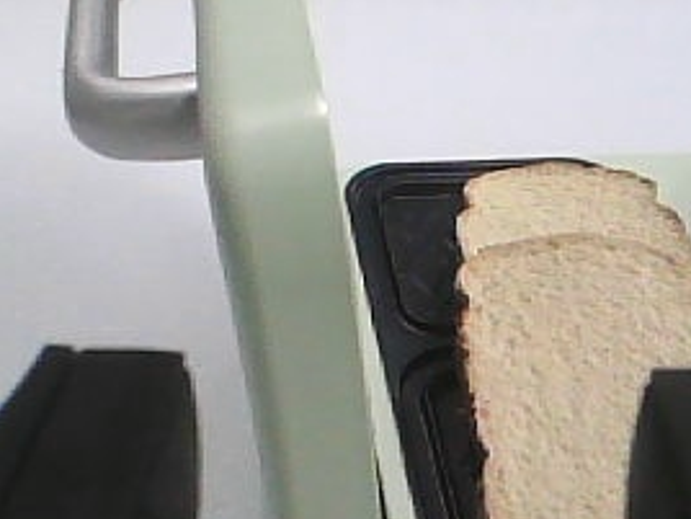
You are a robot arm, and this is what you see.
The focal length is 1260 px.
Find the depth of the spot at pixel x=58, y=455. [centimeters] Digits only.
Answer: 9.6
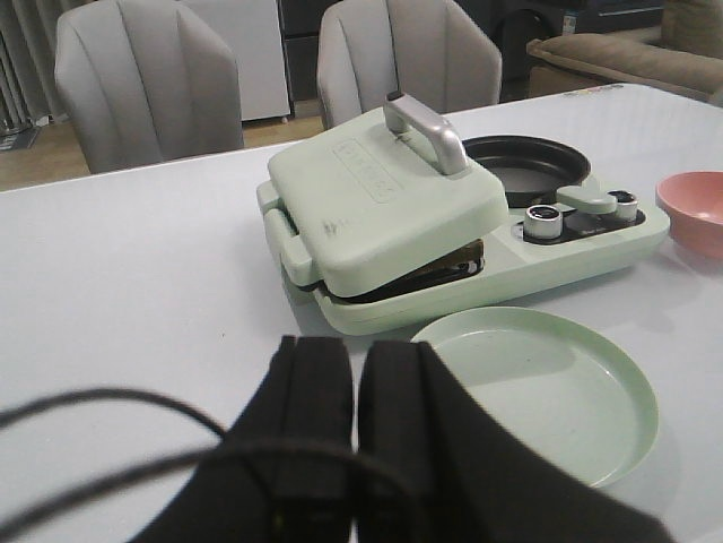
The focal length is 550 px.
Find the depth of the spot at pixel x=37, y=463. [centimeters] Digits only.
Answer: 39.9
